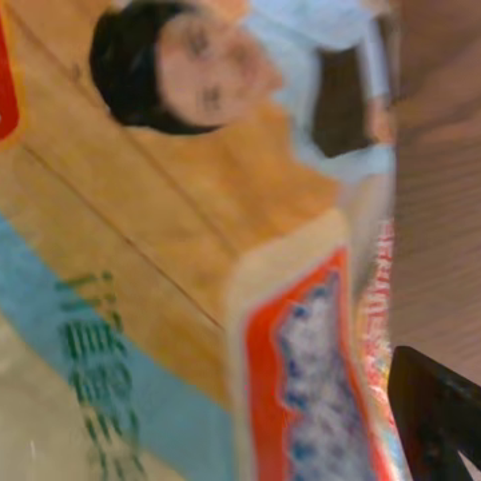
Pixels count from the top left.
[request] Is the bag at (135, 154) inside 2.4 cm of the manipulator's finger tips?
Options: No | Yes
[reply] No
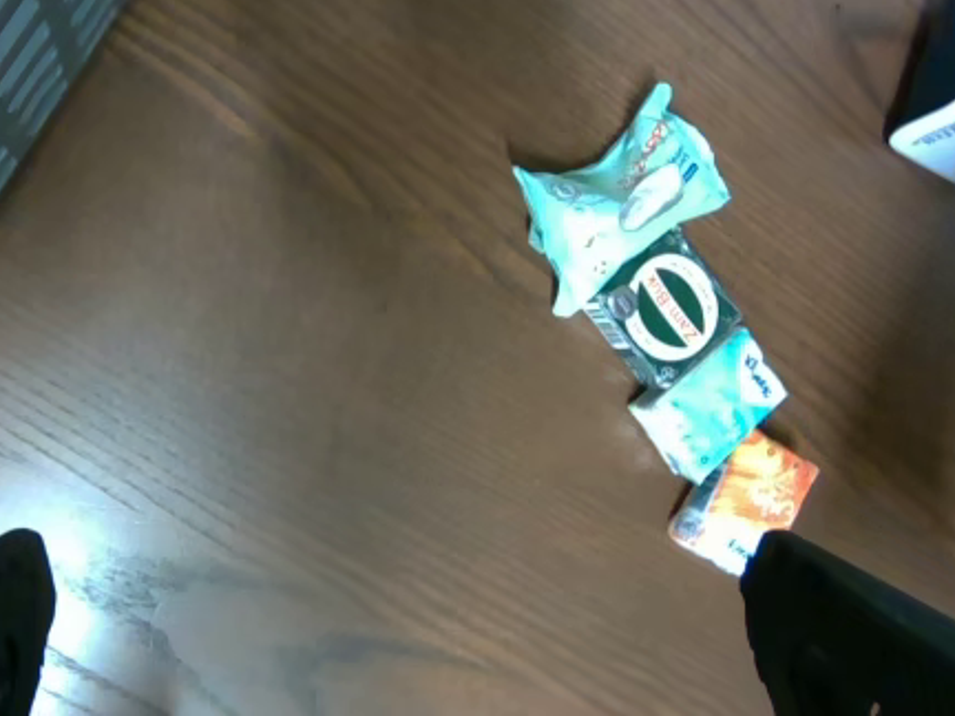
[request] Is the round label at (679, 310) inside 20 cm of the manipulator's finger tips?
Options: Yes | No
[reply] No
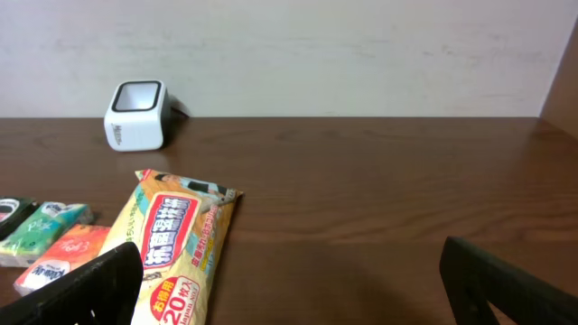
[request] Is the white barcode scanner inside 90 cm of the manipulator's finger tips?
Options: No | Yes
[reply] Yes
